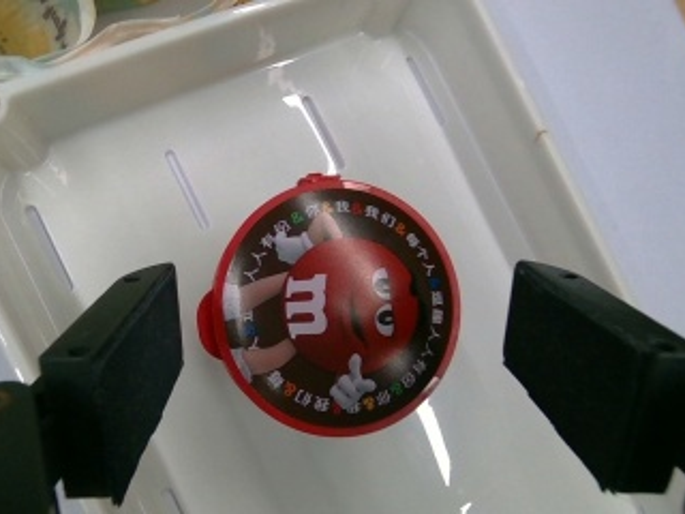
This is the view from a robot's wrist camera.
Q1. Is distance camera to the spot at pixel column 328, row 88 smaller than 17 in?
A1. Yes.

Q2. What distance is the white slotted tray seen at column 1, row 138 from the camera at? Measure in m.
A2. ~0.140 m.

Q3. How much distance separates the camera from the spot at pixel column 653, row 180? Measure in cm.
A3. ~25.9 cm.

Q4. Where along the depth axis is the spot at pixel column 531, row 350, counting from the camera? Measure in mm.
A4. ~92 mm.

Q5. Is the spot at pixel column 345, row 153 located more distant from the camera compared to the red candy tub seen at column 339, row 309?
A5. Yes.

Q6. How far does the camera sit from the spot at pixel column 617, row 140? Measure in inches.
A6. ~10.1 in.

